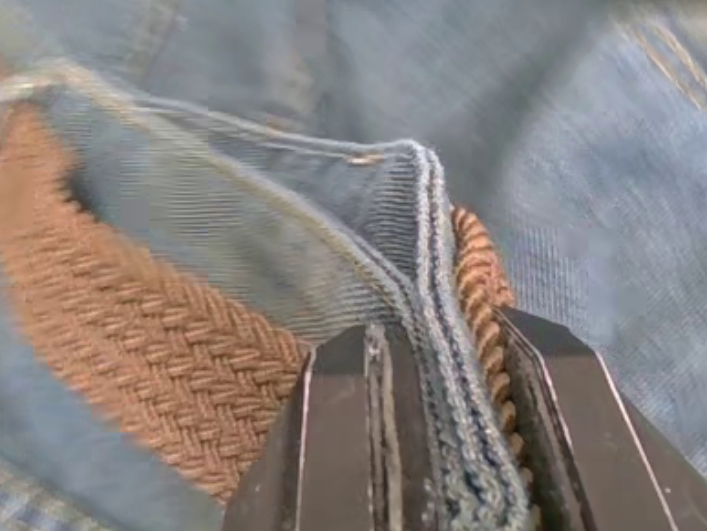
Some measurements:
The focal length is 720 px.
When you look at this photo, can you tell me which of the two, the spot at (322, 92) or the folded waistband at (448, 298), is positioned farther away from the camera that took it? the spot at (322, 92)
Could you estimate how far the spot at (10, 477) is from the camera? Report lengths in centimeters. 13.2 centimeters
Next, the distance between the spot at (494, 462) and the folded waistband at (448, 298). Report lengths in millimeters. 26 millimeters
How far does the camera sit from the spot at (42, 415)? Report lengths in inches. 5.1 inches
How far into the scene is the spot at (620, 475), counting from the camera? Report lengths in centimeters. 6.0 centimeters
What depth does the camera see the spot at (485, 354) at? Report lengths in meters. 0.079 meters
